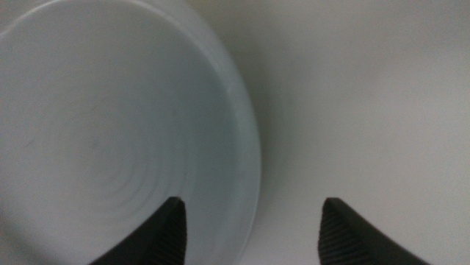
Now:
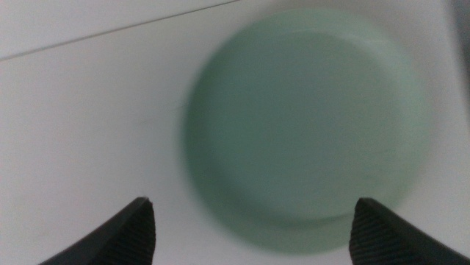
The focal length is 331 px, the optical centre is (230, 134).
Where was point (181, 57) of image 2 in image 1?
out of view
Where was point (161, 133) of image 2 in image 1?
out of view
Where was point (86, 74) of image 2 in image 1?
out of view
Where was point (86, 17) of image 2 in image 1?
out of view
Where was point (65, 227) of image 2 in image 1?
out of view
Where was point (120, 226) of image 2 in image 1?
on the gripper
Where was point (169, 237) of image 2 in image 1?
out of view
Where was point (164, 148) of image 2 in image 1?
out of view
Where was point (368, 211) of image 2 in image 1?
on the gripper
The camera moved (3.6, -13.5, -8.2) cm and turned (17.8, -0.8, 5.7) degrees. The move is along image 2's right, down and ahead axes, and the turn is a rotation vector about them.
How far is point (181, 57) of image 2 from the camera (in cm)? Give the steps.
Match in image 1: out of view, so can't triangulate
Depth ≈ 29.1 cm
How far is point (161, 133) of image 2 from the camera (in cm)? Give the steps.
Match in image 1: out of view, so can't triangulate
Depth ≈ 28.3 cm
